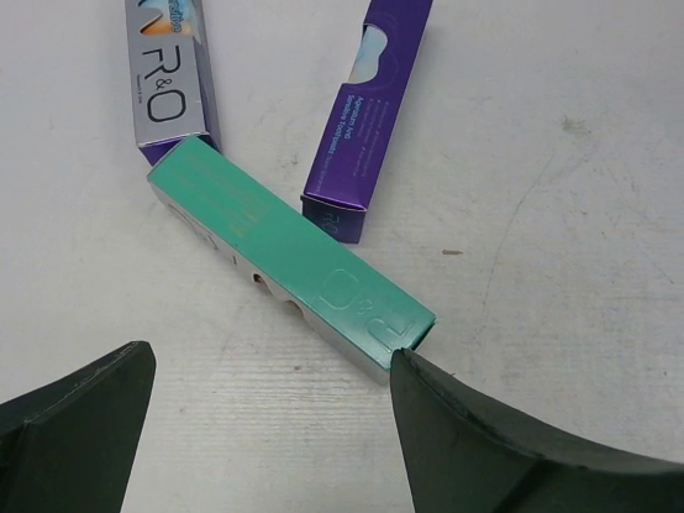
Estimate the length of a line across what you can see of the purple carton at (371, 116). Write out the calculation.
Real size ≈ 3.9 cm
Edge pixels: (333, 104), (394, 123)
Size in the image = sqrt((394 - 333)^2 + (123 - 104)^2) = 64 px
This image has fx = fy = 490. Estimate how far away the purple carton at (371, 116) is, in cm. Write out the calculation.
Distance = focal length * real size / size in the image = 490 * 3.9 / 64 = 29.9 cm
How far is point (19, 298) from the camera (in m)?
0.329
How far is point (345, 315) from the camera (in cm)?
25.6
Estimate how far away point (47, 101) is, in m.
0.378
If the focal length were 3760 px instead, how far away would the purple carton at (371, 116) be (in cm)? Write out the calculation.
Distance = focal length * real size / size in the image = 3760 * 3.9 / 64 = 229.1 cm
